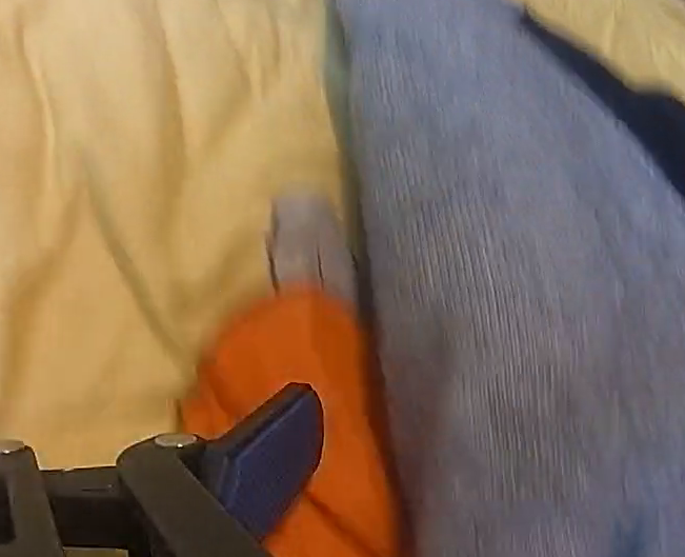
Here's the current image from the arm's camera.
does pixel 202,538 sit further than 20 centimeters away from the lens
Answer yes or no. No.
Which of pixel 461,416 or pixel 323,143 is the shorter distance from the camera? pixel 461,416
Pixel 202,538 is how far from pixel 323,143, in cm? 15.3
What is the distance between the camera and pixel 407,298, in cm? 17.7
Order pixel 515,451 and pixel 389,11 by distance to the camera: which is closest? pixel 515,451
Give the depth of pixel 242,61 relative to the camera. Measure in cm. 21.6
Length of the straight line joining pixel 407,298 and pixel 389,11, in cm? 11.5
